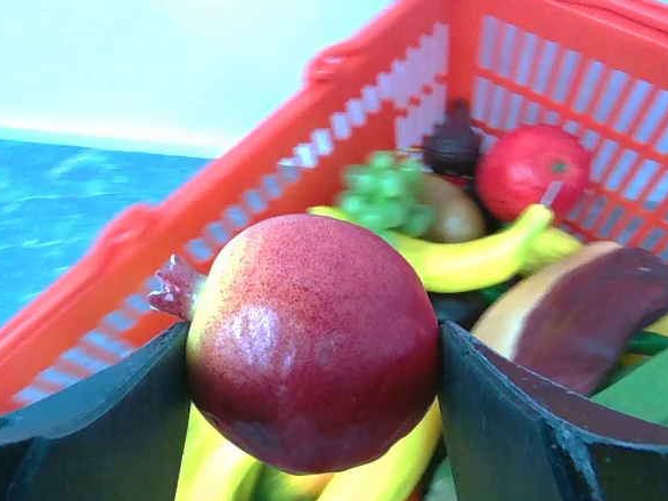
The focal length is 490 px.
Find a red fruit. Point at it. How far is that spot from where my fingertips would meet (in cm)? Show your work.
Where the fingertips would meet: at (316, 331), depth ≈ 15.0 cm
Red fruit: at (536, 156), depth ≈ 33.8 cm
Forward = object depth - fingertip depth = 33.8 - 15.0 = 18.8 cm
Right of the fingertips ≈ 15.0 cm
Down from the fingertips ≈ -9.9 cm
Distance = sqrt(forward^2 + right^2 + down^2) = sqrt(18.8^2 + 15.0^2 + (-9.9)^2) = 26.0 cm
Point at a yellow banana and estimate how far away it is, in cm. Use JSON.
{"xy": [463, 267], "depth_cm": 35.4}
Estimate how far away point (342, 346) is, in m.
0.114
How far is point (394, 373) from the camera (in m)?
0.119
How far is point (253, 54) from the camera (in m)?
0.498
